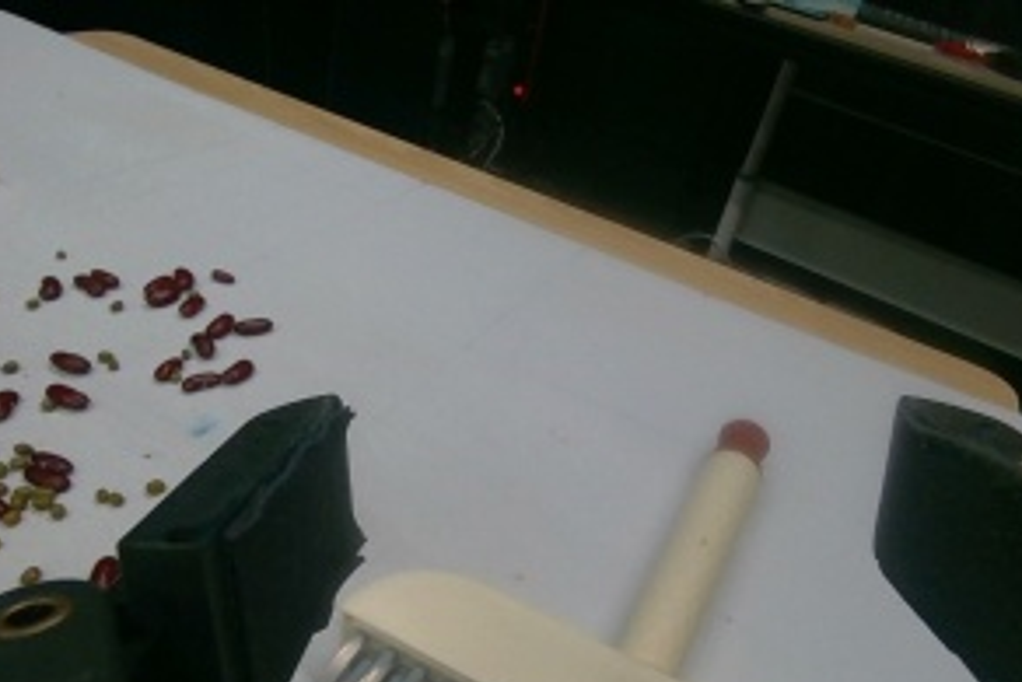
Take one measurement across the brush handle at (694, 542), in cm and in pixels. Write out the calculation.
Actual size ≈ 2.1 cm
Edges: (672, 532), (726, 556)
Apparent size = √((726 - 672)² + (556 - 532)²) = 59 px
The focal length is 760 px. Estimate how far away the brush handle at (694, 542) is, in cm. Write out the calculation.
Distance = focal length × actual size / apparent size = 760 × 2.1 / 59 = 27.1 cm
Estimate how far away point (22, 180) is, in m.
0.396
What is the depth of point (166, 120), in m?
0.494
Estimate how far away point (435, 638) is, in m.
0.219
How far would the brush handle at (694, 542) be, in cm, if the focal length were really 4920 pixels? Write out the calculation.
Distance = focal length × actual size / apparent size = 4920 × 2.1 / 59 = 175.1 cm
